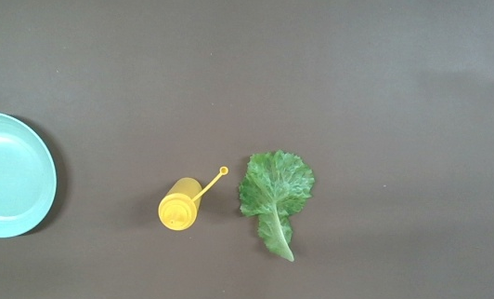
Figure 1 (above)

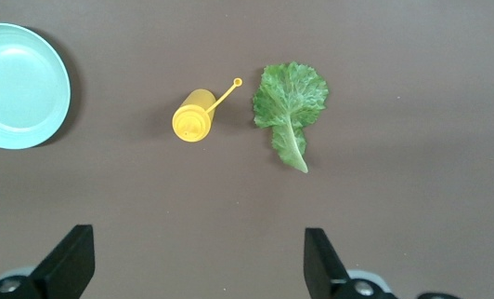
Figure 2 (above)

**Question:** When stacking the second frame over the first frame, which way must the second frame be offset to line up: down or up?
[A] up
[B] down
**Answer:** [B] down

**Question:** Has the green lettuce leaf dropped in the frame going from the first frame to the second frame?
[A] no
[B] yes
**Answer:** [A] no

